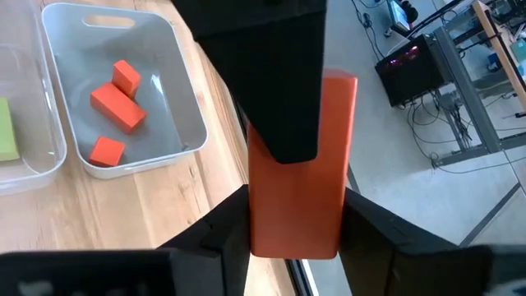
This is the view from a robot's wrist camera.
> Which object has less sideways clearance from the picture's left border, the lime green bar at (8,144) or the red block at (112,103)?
the lime green bar
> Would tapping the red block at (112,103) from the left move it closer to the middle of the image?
yes
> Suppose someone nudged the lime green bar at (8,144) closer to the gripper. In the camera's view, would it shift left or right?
right
